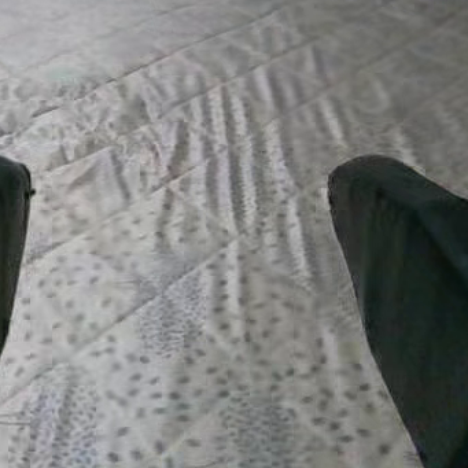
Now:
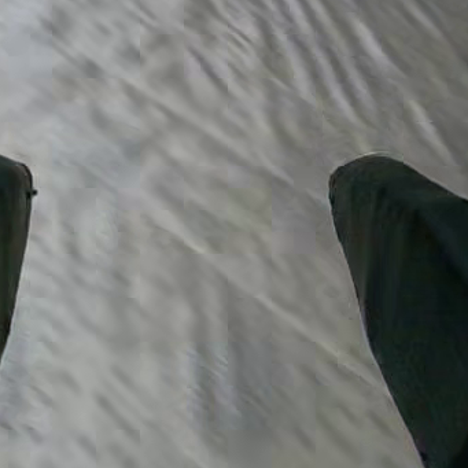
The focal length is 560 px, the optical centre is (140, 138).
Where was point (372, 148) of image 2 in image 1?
[243, 252]
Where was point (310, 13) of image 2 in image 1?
[233, 116]
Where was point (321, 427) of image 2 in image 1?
out of view
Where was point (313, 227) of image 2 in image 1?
[166, 324]
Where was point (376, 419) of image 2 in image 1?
out of view
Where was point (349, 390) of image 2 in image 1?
out of view
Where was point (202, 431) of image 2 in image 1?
out of view
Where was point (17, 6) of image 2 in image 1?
out of view
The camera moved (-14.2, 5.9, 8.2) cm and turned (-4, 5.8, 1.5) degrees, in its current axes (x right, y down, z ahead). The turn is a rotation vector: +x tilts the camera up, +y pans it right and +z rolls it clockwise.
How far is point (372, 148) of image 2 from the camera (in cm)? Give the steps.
Match in image 1: (243, 252)
Lens distortion: small
Without the rotation = (243, 252) rotated by (4, -5.8, -1.5) degrees = (187, 209)
Parallax in x = 187 - 372 = -185 px
Pixels from centre = 187 - 140 = 47 px
Depth = (focal length · move right - pixels from centre · move ahead) / parallax = (560 · (-14.2) - 47 · 8.2) / (-185) = (-7952 - 385.4) / (-185) = -8337.4 / (-185) = 45.1 cm
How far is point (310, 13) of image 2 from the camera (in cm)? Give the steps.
Match in image 1: (233, 116)
Lens distortion: small
Without the rotation = (233, 116) rotated by (4, -5.8, -1.5) degrees = (175, 75)
Parallax in x = 175 - 310 = -135 px
Pixels from centre = 175 - 140 = 35 px
Depth = (focal length · move right - pixels from centre · move ahead) / parallax = (560 · (-14.2) - 35 · 8.2) / (-135) = (-7952 - 287) / (-135) = -8239 / (-135) = 61.0 cm
